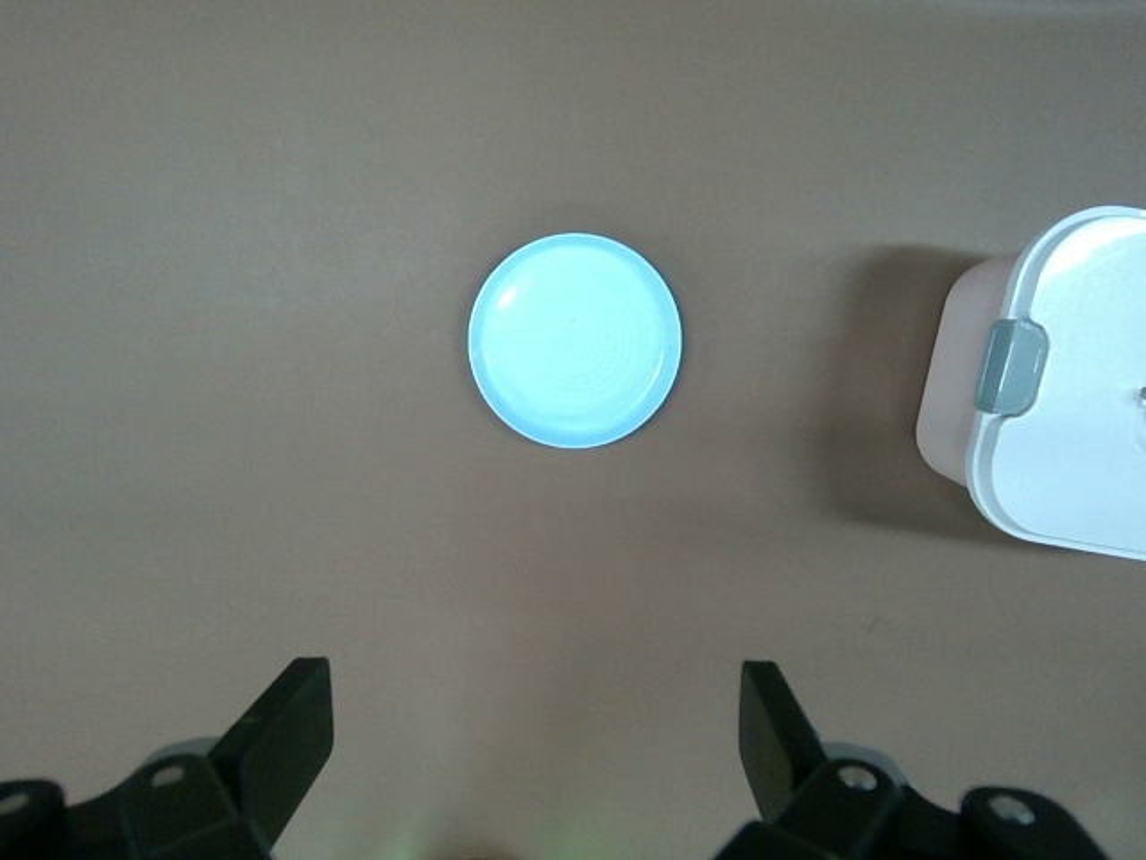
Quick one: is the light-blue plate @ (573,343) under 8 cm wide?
No.
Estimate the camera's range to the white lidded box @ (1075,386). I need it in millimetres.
Roughly 479 mm.
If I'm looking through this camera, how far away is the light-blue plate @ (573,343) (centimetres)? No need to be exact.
Roughly 61 cm.
